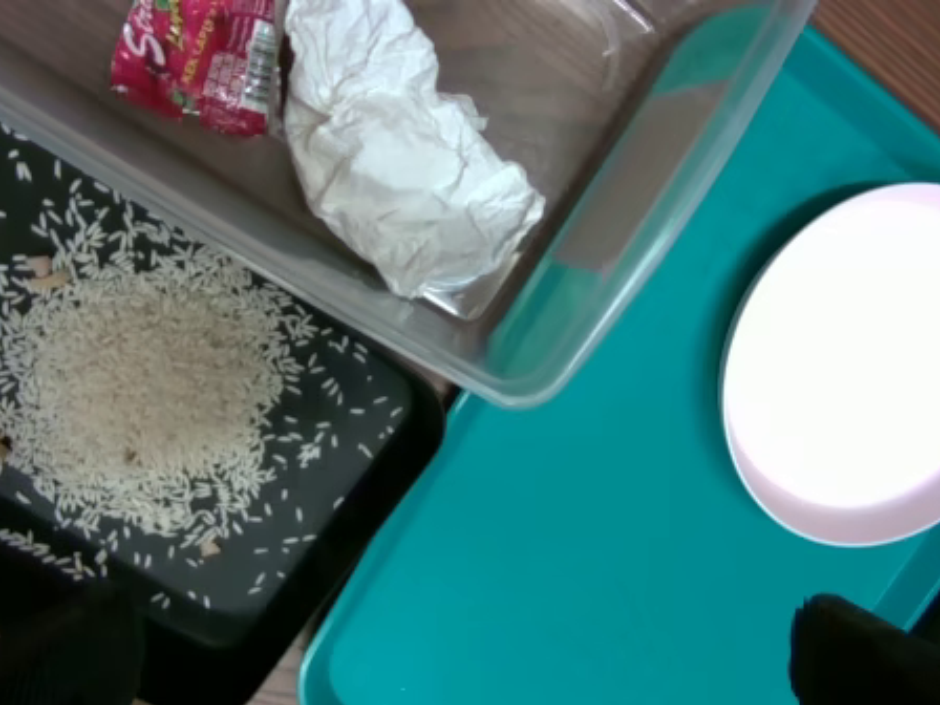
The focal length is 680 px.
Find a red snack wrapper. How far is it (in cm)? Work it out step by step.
Position in the image: (196, 55)
Opposite edges: (114, 68), (275, 68)
Apparent span = 275 − 114 = 161 px
Actual span ≈ 5.9 cm
Depth = focal length × actual span ÷ apparent span = 680 × 5.9 ÷ 161 = 24.9 cm
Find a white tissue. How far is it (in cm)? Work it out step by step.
Position in the image: (422, 200)
Opposite edges: (307, 196), (445, 97)
Apparent span = √((445 − 307)² + (196 − 97)²) = 170 px
Actual span ≈ 6.4 cm
Depth = focal length × actual span ÷ apparent span = 680 × 6.4 ÷ 170 = 25.6 cm
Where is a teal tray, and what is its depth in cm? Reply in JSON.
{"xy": [578, 590], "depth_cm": 36.3}
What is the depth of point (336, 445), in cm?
32.0
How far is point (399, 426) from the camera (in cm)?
32.4
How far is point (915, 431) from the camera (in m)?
0.37
